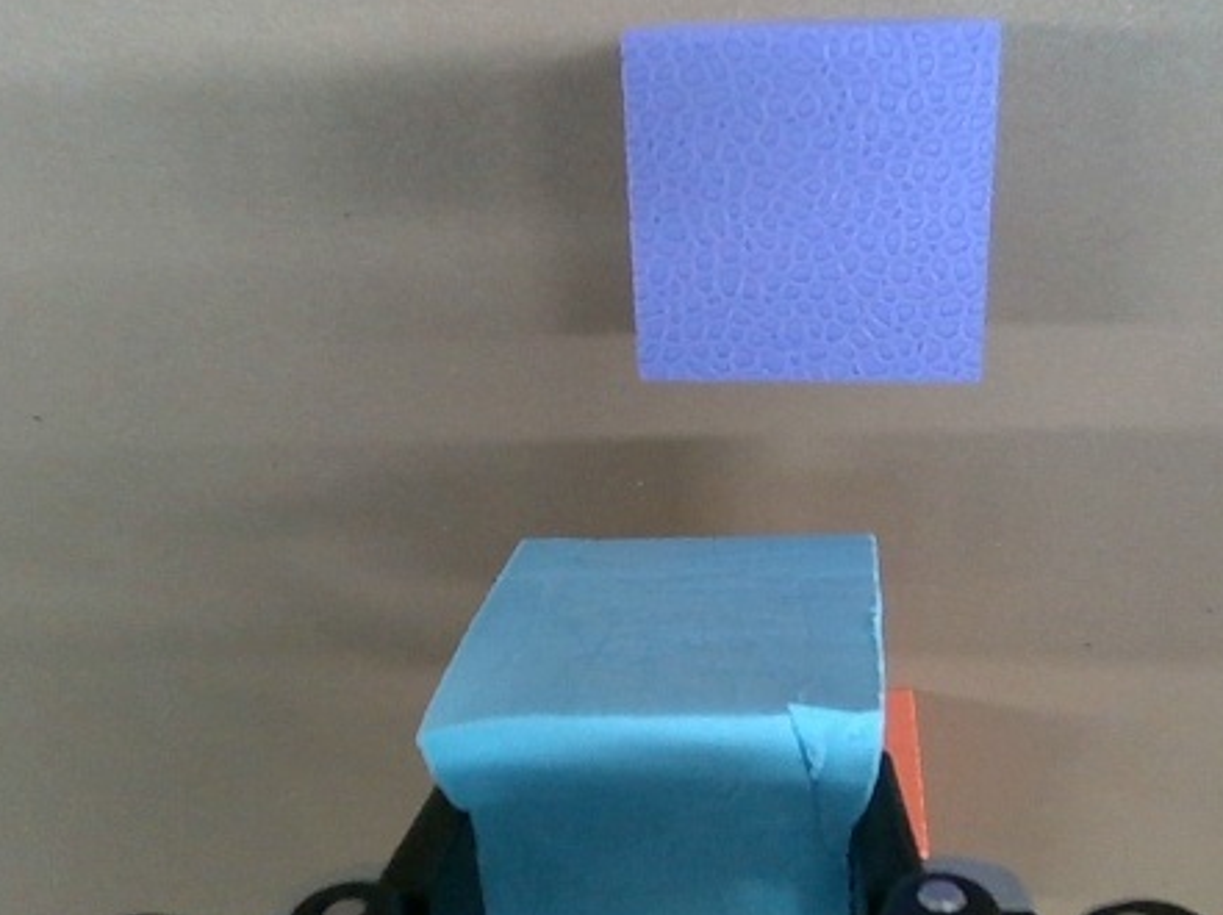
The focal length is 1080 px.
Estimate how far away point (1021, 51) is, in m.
0.22
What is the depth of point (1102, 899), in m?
0.30
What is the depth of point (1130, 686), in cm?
27.6
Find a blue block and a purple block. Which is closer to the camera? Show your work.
Blue block: pixel (653, 725), depth ≈ 13.2 cm
Purple block: pixel (811, 162), depth ≈ 17.3 cm
Depths: 13.2 < 17.3
Answer: blue block
